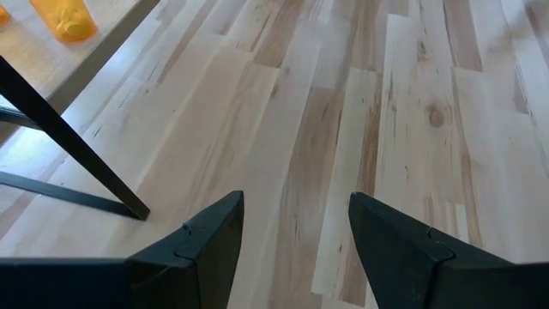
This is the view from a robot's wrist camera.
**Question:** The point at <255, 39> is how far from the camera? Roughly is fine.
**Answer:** 40 centimetres

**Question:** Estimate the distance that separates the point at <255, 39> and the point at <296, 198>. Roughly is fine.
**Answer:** 25 centimetres

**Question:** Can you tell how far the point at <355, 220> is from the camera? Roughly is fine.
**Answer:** 10 centimetres

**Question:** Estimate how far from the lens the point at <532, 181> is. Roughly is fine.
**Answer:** 29 centimetres

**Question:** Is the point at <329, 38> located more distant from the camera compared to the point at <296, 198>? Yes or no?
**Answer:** yes

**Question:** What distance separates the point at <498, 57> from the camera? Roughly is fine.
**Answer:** 39 centimetres

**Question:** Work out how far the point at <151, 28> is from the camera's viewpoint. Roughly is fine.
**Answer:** 40 centimetres

